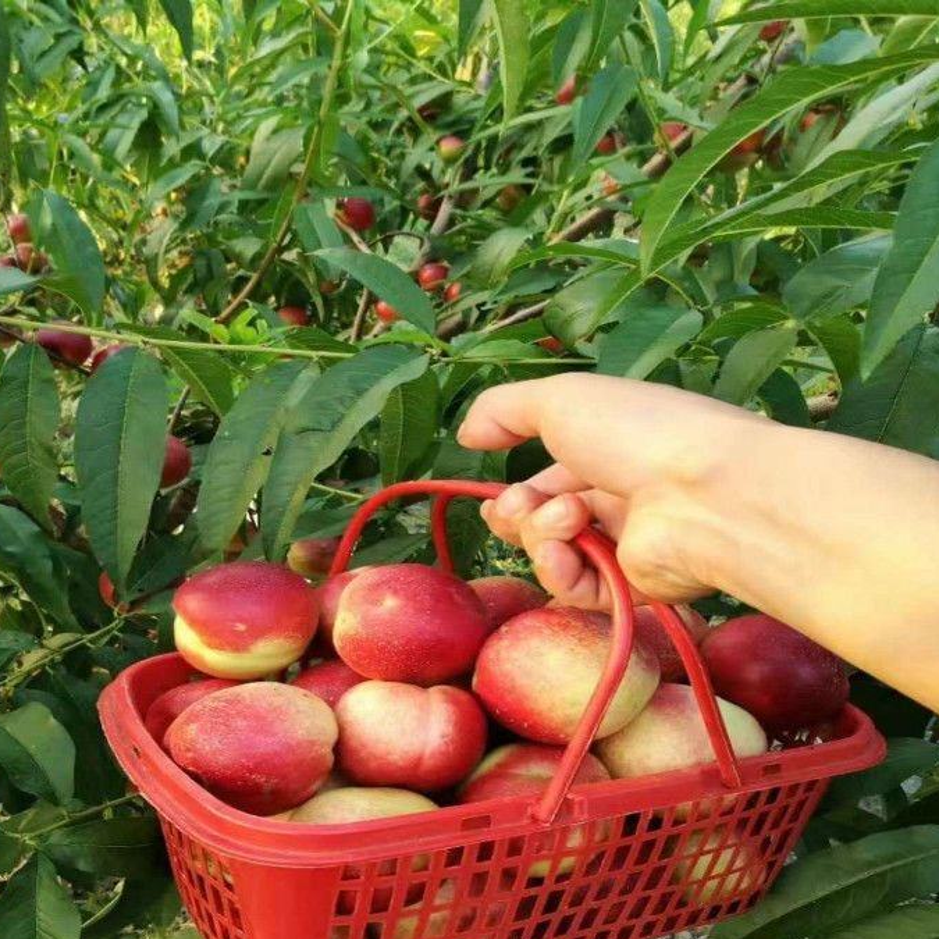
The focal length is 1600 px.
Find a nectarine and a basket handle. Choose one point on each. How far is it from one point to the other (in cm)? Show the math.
Nectarine: at (557, 673), depth ~ 60.8 cm
Basket handle: at (618, 643), depth ~ 55.5 cm
Offset in the image plane ~ 2.1 cm
Depth offset = 60.8 - 55.5 = 5.3 cm
Total distance = sqrt(offset in the image plane**2 + depth offset**2) = sqrt(2.1**2 + 5.3**2) = 5.7 cm
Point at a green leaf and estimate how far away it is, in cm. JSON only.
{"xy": [121, 454], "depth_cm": 64.1}
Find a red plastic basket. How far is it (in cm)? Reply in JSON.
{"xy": [479, 853], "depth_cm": 58.6}
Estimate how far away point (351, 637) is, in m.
0.64
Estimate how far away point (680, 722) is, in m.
0.62
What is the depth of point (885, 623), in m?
0.47
